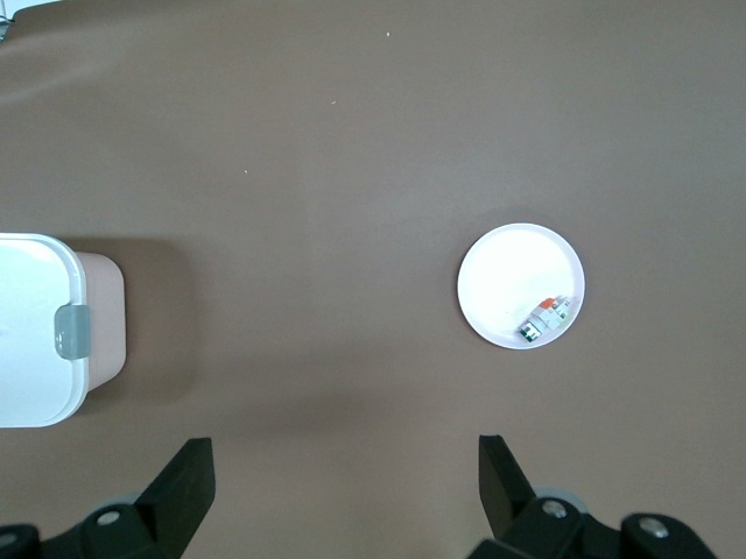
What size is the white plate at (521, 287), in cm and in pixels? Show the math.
Real span ≈ 18.5 cm
Edges: (457, 287), (584, 287)
Span in pixels = 584 - 457 = 127 px
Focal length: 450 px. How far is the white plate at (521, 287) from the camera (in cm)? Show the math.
Distance from the camera = focal length × real span / span in pixels = 450 × 18.5 / 127 = 65.6 cm
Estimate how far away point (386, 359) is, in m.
0.685
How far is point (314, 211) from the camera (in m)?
0.680
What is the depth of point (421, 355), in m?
0.683
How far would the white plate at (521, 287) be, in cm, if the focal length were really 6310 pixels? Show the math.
Distance from the camera = focal length × real span / span in pixels = 6310 × 18.5 / 127 = 919.2 cm
